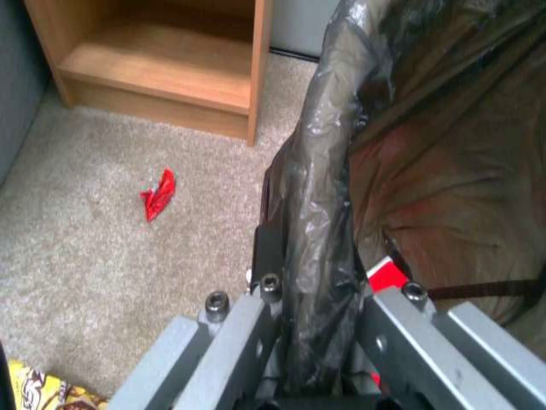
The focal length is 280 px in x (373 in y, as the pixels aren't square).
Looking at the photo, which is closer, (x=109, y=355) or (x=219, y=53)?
(x=109, y=355)

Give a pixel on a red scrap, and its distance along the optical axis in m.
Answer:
(158, 195), 0.490 m

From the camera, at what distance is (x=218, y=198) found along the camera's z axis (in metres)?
0.512

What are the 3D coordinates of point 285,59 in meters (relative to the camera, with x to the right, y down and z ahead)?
(0.036, -0.310, 0.776)

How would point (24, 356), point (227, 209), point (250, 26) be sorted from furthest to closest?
point (250, 26) → point (227, 209) → point (24, 356)

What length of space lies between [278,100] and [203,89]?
19.3 centimetres

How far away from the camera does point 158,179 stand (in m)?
0.520

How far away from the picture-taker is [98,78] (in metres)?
0.533

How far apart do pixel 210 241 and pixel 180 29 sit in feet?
1.374

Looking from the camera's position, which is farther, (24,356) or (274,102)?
(274,102)

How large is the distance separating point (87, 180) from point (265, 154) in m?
0.328

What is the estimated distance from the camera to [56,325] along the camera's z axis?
14.95 inches

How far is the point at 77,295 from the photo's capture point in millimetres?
403

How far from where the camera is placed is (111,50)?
573 mm

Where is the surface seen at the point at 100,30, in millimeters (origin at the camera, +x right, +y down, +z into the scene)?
(-373, -291, 604)

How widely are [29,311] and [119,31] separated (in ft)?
1.512

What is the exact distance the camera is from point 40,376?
300 mm

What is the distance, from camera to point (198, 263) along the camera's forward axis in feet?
1.465
